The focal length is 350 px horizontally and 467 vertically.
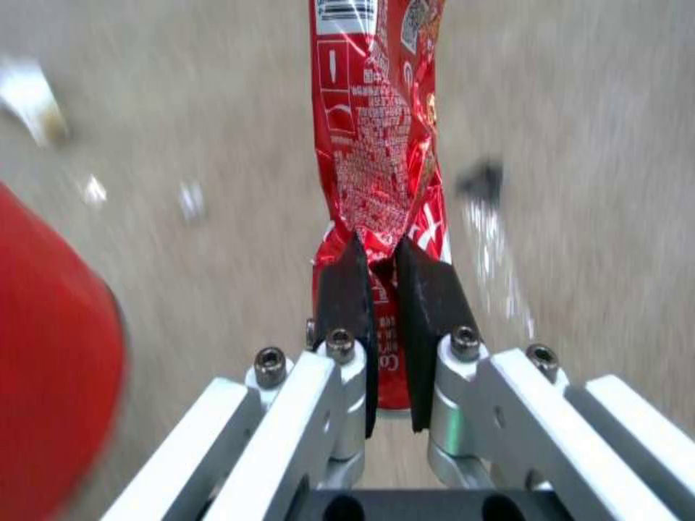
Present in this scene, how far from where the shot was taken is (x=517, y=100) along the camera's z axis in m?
0.466

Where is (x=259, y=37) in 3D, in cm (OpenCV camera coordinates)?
(-15.7, -29.6, 61.8)

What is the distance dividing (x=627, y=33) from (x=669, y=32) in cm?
4.8

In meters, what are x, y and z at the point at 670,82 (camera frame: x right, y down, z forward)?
(0.404, -0.170, 0.443)

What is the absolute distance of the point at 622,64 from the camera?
46.9 cm

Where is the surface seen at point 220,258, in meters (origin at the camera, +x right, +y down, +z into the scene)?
(-0.153, -0.003, 0.420)

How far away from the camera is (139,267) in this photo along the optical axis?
432 millimetres

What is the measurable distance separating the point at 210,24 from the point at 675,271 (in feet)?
2.439

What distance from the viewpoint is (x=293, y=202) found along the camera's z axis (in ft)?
1.453

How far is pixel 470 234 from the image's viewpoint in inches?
15.28

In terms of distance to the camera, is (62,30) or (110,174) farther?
(62,30)

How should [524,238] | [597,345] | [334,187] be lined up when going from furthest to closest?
[524,238], [597,345], [334,187]

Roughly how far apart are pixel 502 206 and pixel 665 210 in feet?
0.528

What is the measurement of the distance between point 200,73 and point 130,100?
0.402ft

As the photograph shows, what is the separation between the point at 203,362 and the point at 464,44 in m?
0.490

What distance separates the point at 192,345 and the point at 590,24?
62.7cm

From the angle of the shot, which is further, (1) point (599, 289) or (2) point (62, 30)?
(2) point (62, 30)

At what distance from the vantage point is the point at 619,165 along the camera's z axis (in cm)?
40.0

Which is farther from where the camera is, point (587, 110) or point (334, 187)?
point (587, 110)

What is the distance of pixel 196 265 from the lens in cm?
42.2

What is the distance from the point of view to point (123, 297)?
0.416 metres

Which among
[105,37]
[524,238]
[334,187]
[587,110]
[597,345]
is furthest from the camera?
[105,37]

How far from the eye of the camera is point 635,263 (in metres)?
0.348
